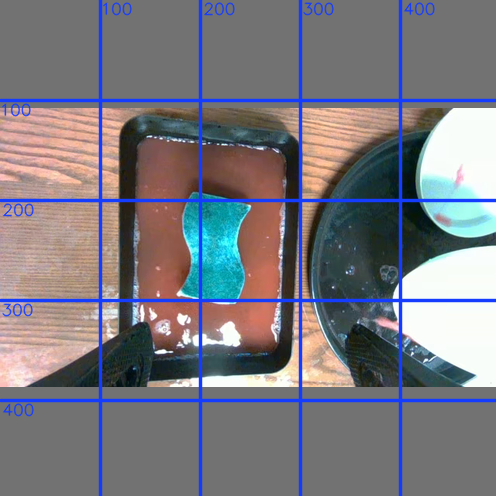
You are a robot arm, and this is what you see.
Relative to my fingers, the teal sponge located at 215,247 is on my left.
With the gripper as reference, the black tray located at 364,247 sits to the right.
